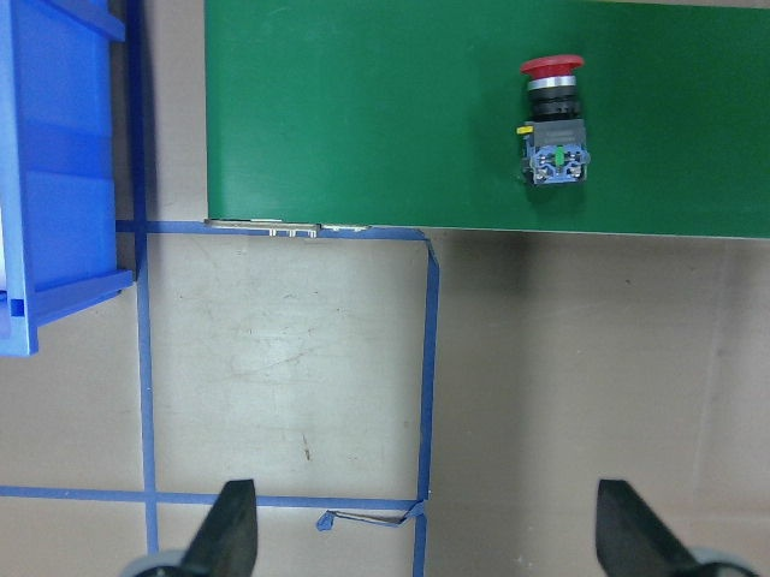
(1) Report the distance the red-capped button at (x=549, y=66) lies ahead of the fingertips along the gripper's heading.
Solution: 21.6 cm from the fingertips.
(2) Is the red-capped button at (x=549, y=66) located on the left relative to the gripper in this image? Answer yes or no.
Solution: No.
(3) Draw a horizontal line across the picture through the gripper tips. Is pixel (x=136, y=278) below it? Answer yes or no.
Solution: No.
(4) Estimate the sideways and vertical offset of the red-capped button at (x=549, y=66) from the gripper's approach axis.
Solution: You'd move 8.8 cm right and 17.7 cm up.
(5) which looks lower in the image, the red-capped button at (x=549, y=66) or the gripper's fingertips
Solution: In the image, the gripper's fingertips appear lower than the red-capped button at (x=549, y=66).
